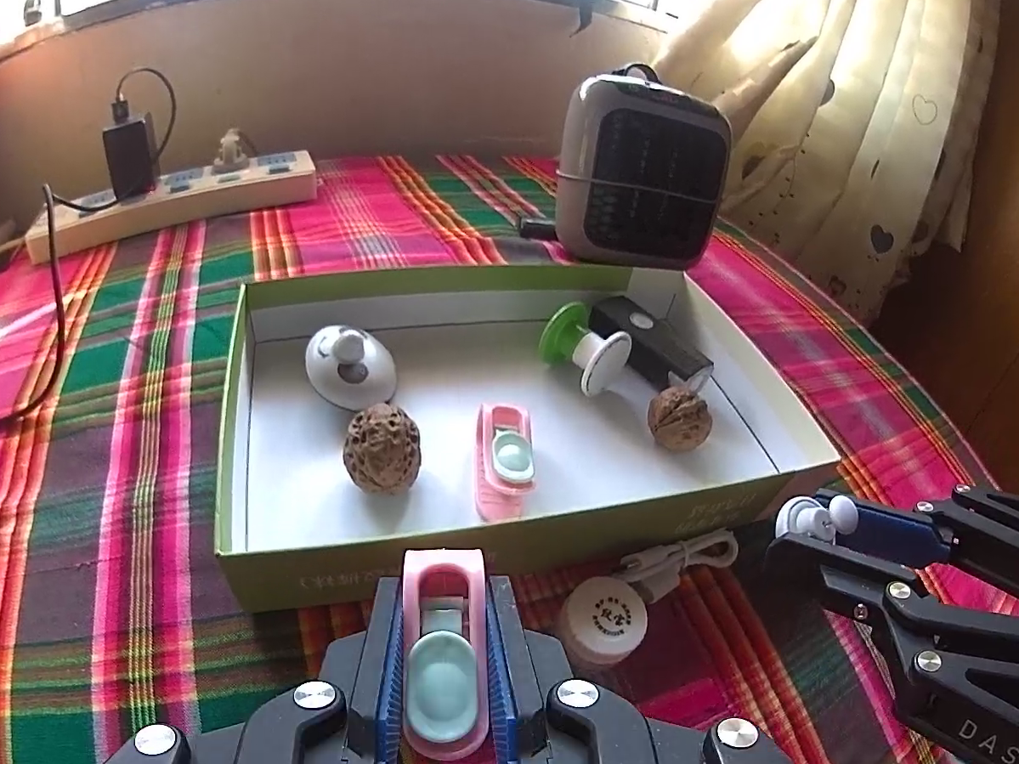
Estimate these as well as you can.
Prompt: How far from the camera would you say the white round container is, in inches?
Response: 5.7

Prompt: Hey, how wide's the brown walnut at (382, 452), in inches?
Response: 1.0

